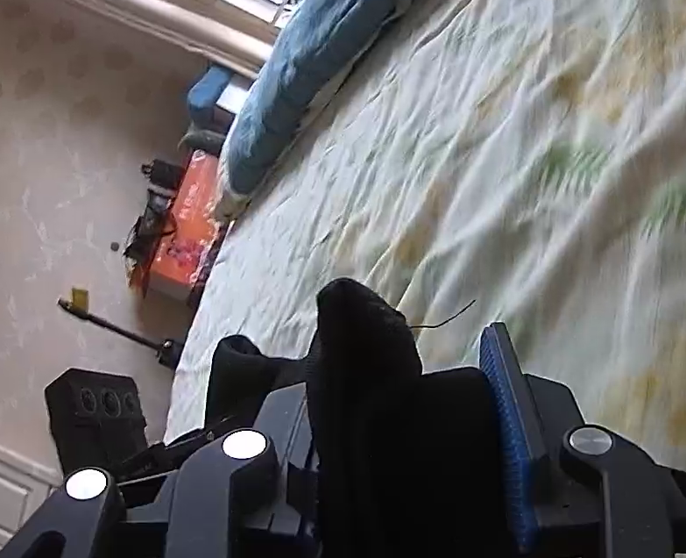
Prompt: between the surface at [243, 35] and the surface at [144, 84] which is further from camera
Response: The surface at [144, 84]

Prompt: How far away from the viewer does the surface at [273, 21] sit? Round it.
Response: Roughly 6 ft

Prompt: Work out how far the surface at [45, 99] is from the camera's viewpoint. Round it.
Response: Roughly 7 ft

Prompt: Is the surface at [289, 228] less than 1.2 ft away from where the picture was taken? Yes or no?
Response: No

